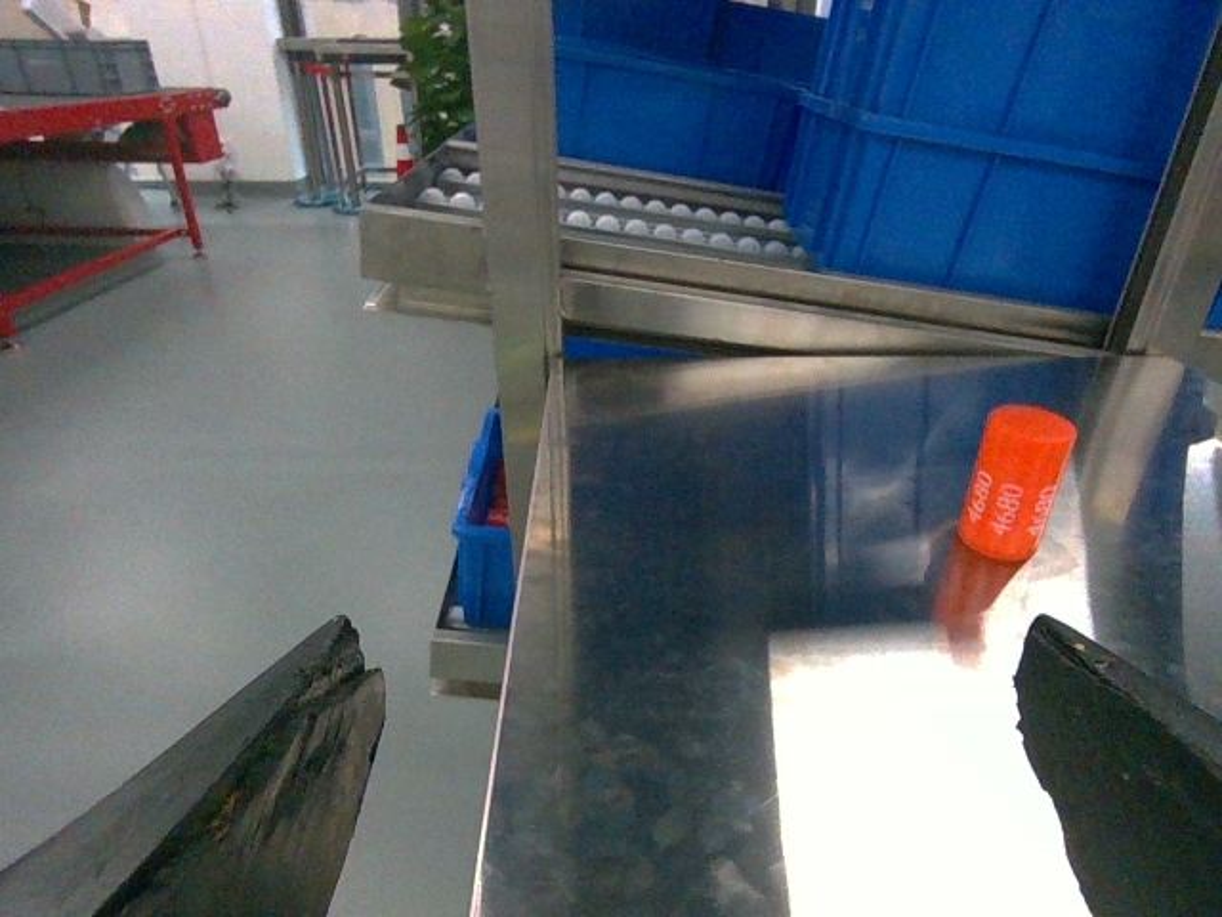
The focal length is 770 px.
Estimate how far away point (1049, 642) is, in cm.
9.4
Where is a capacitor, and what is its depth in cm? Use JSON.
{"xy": [1012, 484], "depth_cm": 44.2}
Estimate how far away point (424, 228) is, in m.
0.730
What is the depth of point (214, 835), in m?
0.067
